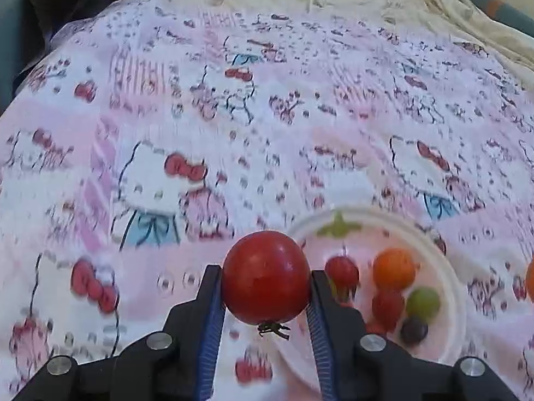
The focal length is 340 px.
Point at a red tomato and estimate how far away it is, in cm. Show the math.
Pixel: (266, 272)
Edges: (266, 230), (266, 323)
Apparent size = 323 - 230 = 93 px
Physical size ≈ 3.1 cm
Distance from the camera = focal length · physical size / apparent size = 340 · 3.1 / 93 = 11.3 cm
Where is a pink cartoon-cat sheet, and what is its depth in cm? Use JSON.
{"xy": [166, 132], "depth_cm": 36.4}
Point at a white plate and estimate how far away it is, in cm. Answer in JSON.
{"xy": [381, 230], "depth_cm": 32.9}
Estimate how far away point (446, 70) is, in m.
0.645
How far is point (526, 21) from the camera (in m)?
0.773
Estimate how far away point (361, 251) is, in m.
0.320
